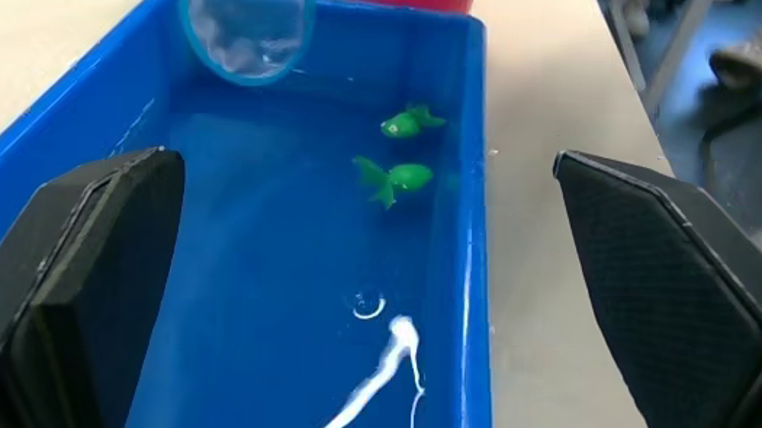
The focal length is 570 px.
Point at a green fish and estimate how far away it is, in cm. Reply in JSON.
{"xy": [408, 176], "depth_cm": 29.4}
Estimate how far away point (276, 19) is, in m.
0.305
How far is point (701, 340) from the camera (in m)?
0.062
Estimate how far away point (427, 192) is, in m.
0.298
